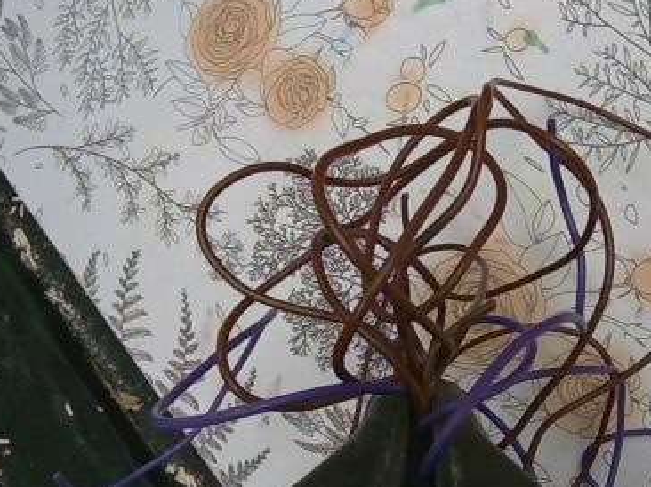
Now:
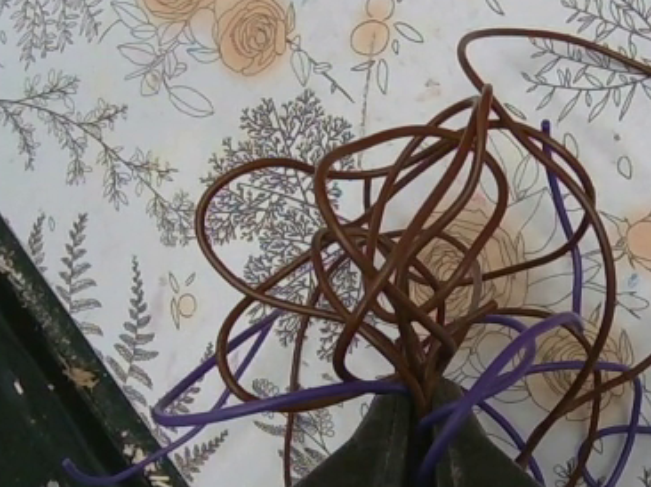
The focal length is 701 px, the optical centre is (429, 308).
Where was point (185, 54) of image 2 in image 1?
[234, 108]
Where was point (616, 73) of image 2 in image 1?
[623, 132]
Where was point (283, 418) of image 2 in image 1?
[322, 437]
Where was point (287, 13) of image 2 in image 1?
[328, 74]
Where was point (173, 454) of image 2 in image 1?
[217, 470]
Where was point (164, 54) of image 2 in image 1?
[214, 108]
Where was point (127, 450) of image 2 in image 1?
[172, 468]
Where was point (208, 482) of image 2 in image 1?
out of view
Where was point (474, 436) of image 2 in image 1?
on the gripper
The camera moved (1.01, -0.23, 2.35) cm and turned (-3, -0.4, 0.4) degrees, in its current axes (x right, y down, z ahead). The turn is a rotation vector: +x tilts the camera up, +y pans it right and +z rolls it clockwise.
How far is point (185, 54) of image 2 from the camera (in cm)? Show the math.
Same point in image 1: (234, 108)
Lens distortion: small
With the camera's turn undone = (234, 108) rotated by (3, 0.4, -0.4) degrees = (235, 69)
Disparity in x = 235 − 185 = 50 px
Pixels from centre = 235 − 429 = -194 px
Depth = (focal length × move right − pixels from centre × move ahead) / disparity = (701 × 1.01 − (-194) × 2.35) / 50 = (708.01 − (-455.9)) / 50 = 1163.91 / 50 = 23.3 cm
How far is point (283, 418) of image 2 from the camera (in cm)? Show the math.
Same point in image 1: (322, 437)
Lens distortion: small
With the camera's turn undone = (322, 437) rotated by (3, 0.4, -0.4) degrees = (329, 400)
Disparity in x = 329 − 283 = 46 px
Pixels from centre = 329 − 429 = -100 px
Depth = (focal length × move right − pixels from centre × move ahead) / disparity = (701 × 1.01 − (-100) × 2.35) / 46 = (708.01 − (-235)) / 46 = 943.01 / 46 = 20.5 cm
